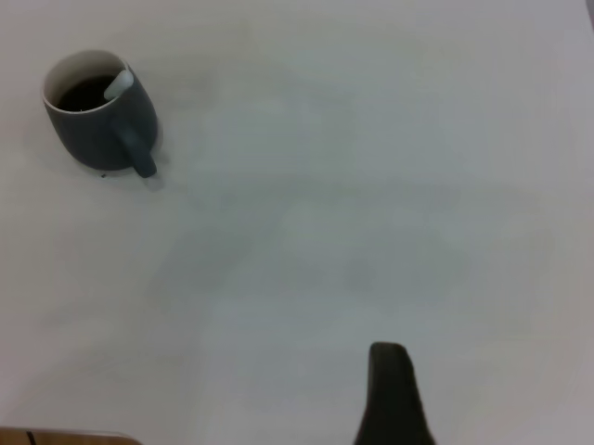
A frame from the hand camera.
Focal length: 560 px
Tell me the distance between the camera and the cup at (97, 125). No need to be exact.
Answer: Looks like 0.53m.
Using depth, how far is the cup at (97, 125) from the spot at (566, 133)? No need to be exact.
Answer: It's about 0.48m.
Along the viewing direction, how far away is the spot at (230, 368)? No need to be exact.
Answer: Roughly 0.49m from the viewpoint.
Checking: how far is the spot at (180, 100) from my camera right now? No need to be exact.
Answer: Depth: 0.64m.
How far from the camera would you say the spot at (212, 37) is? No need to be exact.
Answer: The camera is 0.69m from the spot at (212, 37).
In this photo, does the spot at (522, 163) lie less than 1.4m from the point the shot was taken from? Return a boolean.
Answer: true
